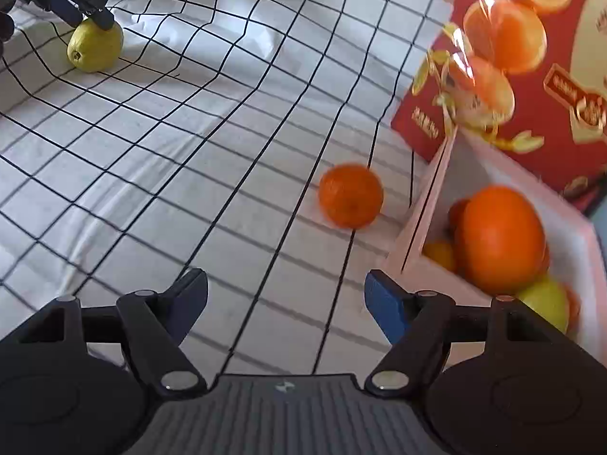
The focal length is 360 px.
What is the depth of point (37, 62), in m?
0.30
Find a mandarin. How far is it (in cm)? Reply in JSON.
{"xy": [350, 195], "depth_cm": 25.1}
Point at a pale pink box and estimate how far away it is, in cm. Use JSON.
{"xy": [429, 213], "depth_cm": 21.2}
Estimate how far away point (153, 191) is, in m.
0.25
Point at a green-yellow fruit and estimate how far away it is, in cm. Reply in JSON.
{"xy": [542, 302], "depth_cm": 20.0}
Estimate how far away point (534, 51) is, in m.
0.26
